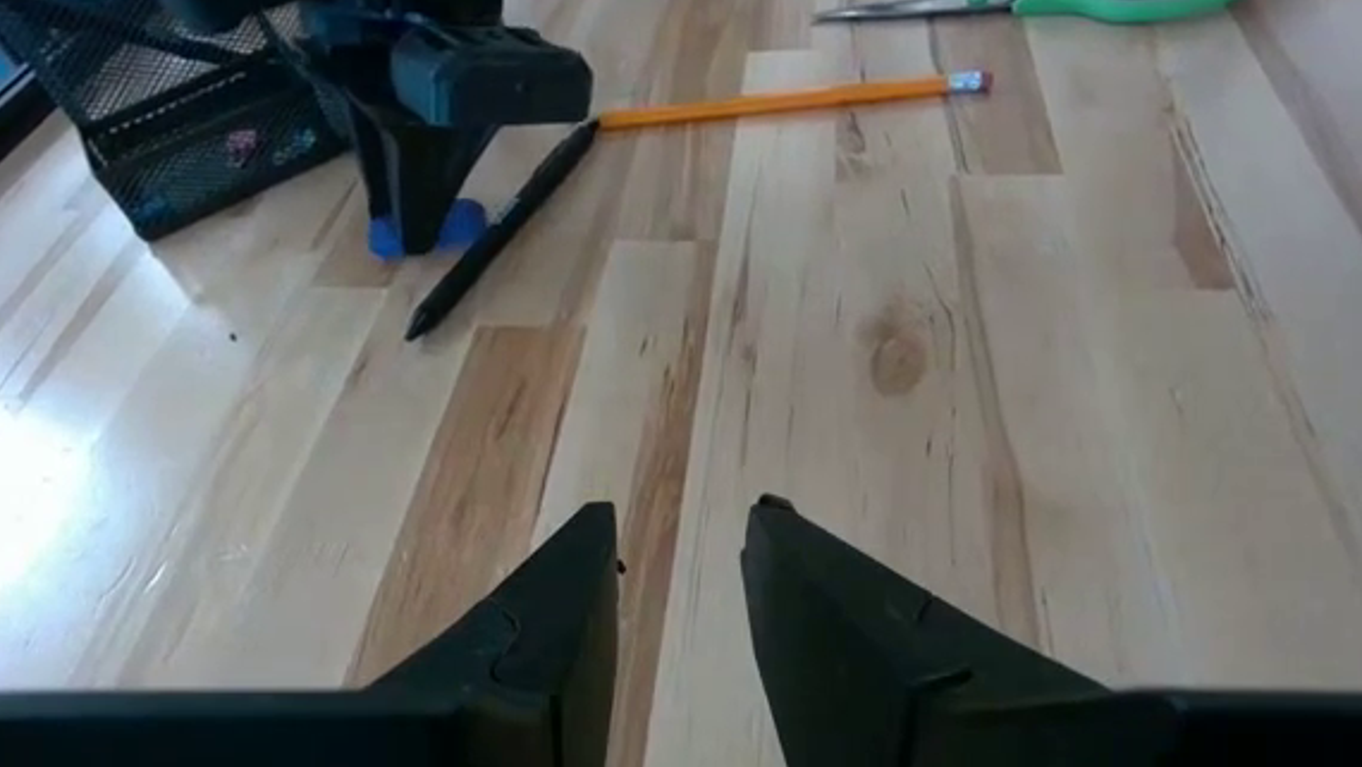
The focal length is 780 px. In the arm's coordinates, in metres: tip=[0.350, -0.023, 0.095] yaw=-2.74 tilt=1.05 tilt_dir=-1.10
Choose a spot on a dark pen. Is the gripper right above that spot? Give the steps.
Dark pen: pixel (572, 149)
Where the gripper would land: (723, 755)
Gap right in the picture: about -0.044 m
Gap up in the picture: about 0.252 m
Picture right, in the arm's axes = (cos(yaw), sin(yaw)) = (cos(-2.74), sin(-2.74)) = (-0.920, -0.391)
Picture up, in the arm's axes = (-sin(yaw), cos(yaw)) = (0.391, -0.920)
Move = gap right * picture right + gap up * picture up = -0.044 * (-0.920, -0.391) + 0.252 * (0.391, -0.920) = (0.139, -0.215) m
Target = tip + move = (0.350, -0.023) + (0.139, -0.215) = (0.489, -0.238) m
Distance to move = sqrt(0.139^2 + (-0.215)^2) = 0.256 m
Lined up (within 0.02 m)? 0.256 >= 0.02, so no
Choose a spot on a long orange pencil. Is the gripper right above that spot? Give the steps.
Long orange pencil: pixel (947, 84)
Where the gripper would land: (723, 755)
Gap right in the picture: about 0.123 m
Gap up in the picture: about 0.271 m
Picture right, in the arm's axes = (cos(yaw), sin(yaw)) = (cos(-2.74), sin(-2.74)) = (-0.920, -0.391)
Picture up, in the arm's axes = (-sin(yaw), cos(yaw)) = (0.391, -0.920)
Move = gap right * picture right + gap up * picture up = 0.123 * (-0.920, -0.391) + 0.271 * (0.391, -0.920) = (-0.007, -0.297) m
Target = tip + move = (0.350, -0.023) + (-0.007, -0.297) = (0.343, -0.320) m
Distance to move = sqrt((-0.007)^2 + (-0.297)^2) = 0.297 m
Lined up (within 0.02 m)? 0.297 >= 0.02, so no
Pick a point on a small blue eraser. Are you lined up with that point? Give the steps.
Small blue eraser: pixel (464, 223)
Where the gripper would land: (723, 755)
Gap right in the picture: about -0.088 m
Gap up in the picture: about 0.208 m
Picture right, in the arm's axes = (cos(yaw), sin(yaw)) = (cos(-2.74), sin(-2.74)) = (-0.920, -0.391)
Picture up, in the arm's axes = (-sin(yaw), cos(yaw)) = (0.391, -0.920)
Move = gap right * picture right + gap up * picture up = -0.088 * (-0.920, -0.391) + 0.208 * (0.391, -0.920) = (0.162, -0.157) m
Target = tip + move = (0.350, -0.023) + (0.162, -0.157) = (0.512, -0.180) m
Distance to move = sqrt(0.162^2 + (-0.157)^2) = 0.226 m
Lined up (within 0.02 m)? 0.226 >= 0.02, so no
